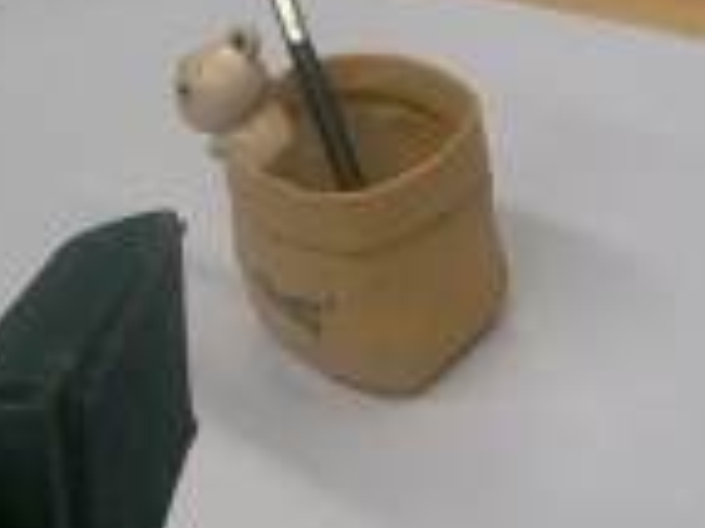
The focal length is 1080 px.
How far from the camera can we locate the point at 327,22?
0.517 meters

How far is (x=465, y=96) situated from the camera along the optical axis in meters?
0.301

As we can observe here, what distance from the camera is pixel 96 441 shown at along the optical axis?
7.8cm

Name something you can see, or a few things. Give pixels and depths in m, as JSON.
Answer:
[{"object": "small tan pouch-like cup", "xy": [367, 254], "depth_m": 0.285}, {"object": "dark thin brush", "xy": [298, 41], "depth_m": 0.322}]

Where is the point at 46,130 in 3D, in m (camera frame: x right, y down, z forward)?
(-0.138, -0.061, 0.489)

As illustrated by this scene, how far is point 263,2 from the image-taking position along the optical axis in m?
0.551

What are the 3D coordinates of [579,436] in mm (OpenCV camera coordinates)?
(63, 48, 298)

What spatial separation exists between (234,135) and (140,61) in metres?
0.247

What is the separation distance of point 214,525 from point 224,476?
17 millimetres

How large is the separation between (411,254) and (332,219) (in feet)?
0.081

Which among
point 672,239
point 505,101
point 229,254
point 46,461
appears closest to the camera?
point 46,461

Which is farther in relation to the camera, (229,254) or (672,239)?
(229,254)

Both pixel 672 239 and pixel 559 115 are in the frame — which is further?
pixel 559 115

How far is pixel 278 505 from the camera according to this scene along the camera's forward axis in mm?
301

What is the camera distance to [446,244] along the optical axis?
295 millimetres

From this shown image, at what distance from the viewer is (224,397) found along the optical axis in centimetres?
33.8

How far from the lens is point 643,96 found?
0.420 meters

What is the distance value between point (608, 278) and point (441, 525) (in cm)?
10.5
